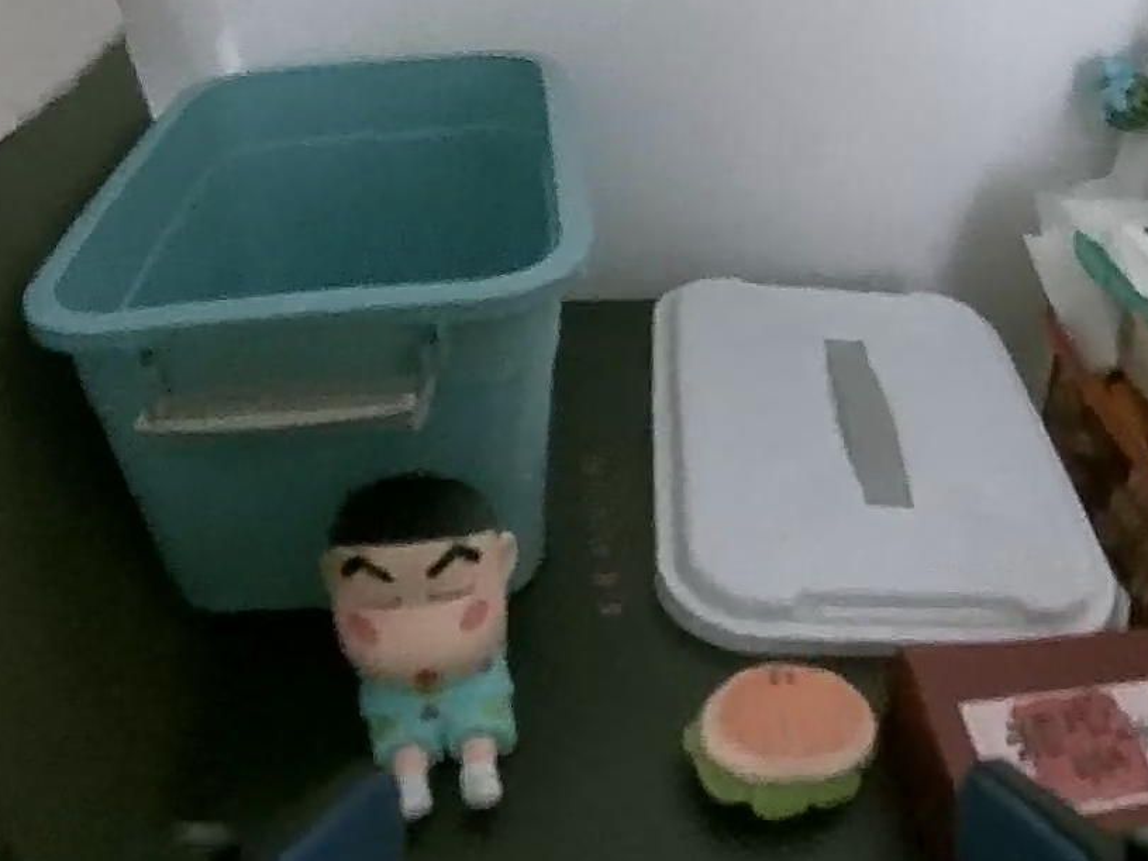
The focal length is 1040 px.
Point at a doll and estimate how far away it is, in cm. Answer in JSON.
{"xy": [419, 561], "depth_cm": 31.9}
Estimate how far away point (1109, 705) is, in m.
0.338
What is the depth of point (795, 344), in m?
0.542
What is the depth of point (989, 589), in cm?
41.2
